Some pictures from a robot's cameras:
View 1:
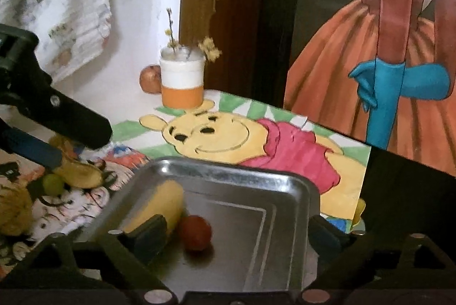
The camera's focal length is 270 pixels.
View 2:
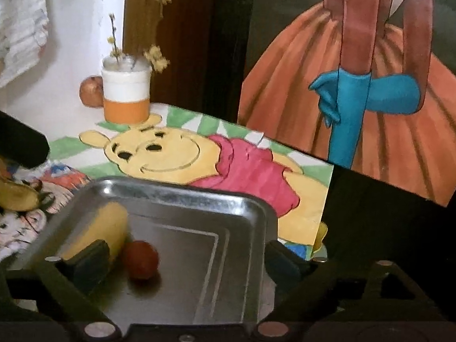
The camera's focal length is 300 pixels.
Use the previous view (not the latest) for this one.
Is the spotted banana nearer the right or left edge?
Left
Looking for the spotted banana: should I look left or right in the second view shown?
Left
